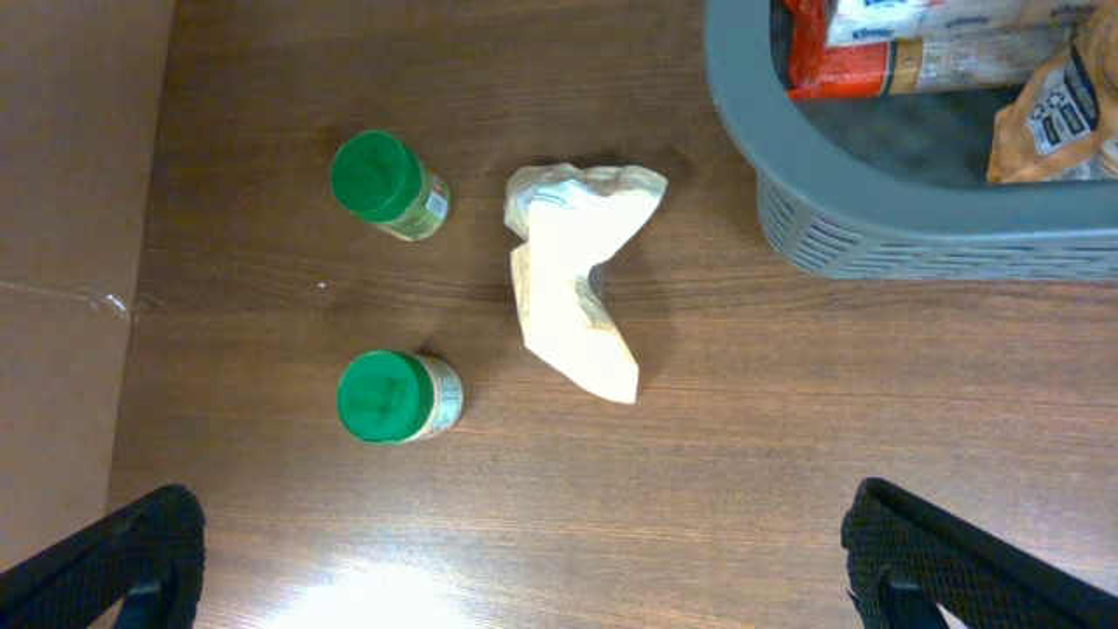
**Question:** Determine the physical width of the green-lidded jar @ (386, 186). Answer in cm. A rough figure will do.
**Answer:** 6

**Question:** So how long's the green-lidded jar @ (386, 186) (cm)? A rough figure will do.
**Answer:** 9

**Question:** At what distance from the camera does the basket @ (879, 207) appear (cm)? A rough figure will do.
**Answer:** 17

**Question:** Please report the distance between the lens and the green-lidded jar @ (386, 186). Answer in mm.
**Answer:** 425

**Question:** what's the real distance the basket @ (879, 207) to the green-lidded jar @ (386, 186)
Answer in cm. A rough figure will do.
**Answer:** 35

